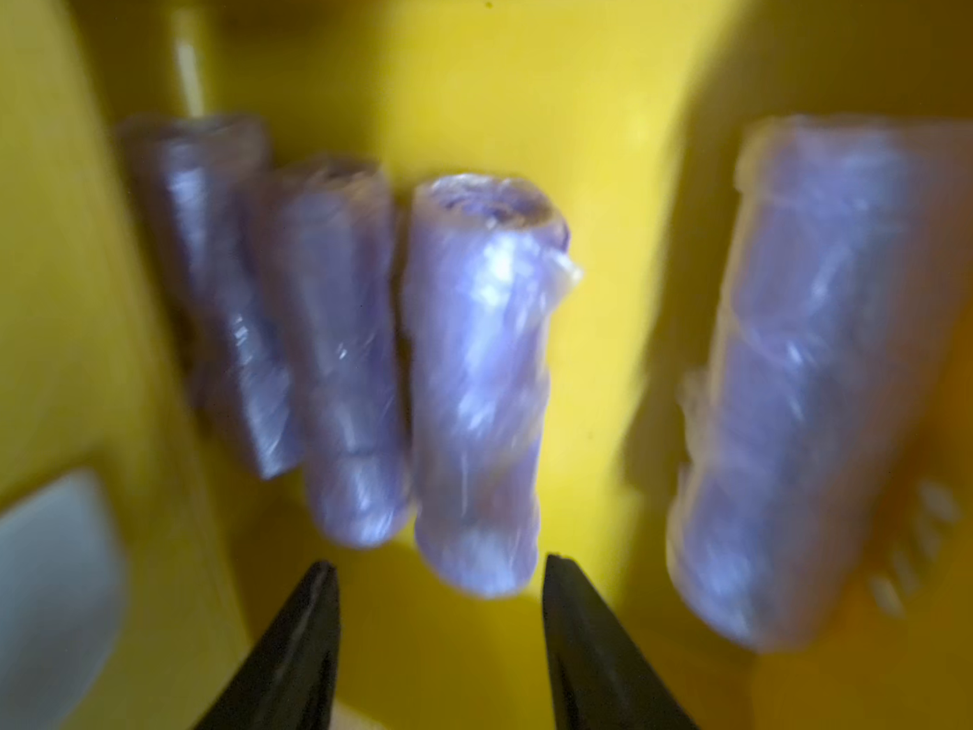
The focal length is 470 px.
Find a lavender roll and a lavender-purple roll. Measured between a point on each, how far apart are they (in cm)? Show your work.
Lavender roll: at (488, 277), depth: about 8.5 cm
Lavender-purple roll: at (874, 201), depth: about 7.5 cm
Offset across the image: about 6.2 cm
Depth offset = 8.5 - 7.5 = 1.0 cm
Distance = sqrt(offset across the image^2 + depth offset^2) = sqrt(6.2^2 + 1.0^2) = 6.3 cm
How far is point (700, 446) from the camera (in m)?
0.11
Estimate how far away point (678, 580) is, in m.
0.12
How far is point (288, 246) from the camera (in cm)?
10.6
